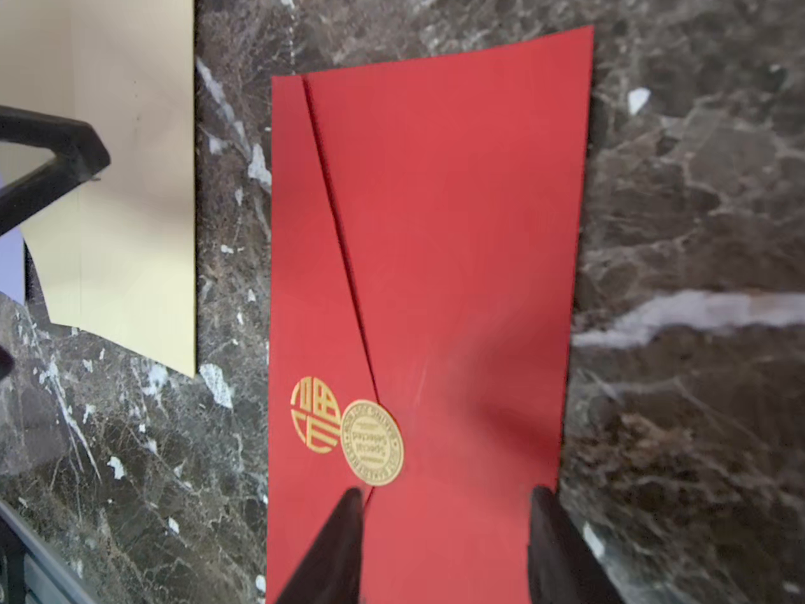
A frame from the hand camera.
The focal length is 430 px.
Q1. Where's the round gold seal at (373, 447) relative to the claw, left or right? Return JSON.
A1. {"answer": "left"}

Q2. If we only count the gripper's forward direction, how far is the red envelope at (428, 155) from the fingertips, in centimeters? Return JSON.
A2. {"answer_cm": 6.1}

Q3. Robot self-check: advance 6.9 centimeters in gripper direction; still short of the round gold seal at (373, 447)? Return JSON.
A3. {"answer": false}

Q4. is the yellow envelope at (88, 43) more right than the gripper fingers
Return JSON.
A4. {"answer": false}

